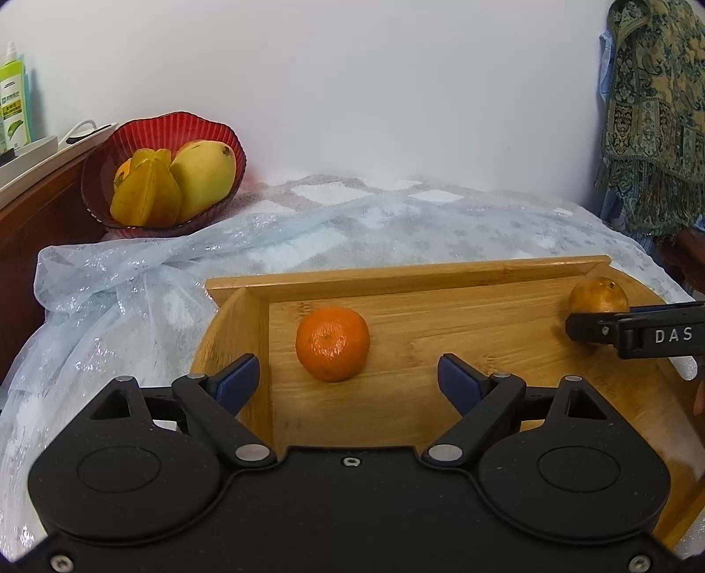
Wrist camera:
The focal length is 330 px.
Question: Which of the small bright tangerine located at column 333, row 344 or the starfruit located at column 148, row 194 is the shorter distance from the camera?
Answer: small bright tangerine

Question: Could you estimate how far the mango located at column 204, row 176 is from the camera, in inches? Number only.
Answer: 12.3

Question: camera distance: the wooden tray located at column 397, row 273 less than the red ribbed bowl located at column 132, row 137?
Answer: Yes.

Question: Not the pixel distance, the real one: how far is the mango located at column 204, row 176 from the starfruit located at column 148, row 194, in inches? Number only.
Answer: 2.5

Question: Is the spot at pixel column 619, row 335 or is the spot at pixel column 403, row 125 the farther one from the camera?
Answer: spot at pixel column 403, row 125

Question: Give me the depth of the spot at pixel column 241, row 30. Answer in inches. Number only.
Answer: 14.5

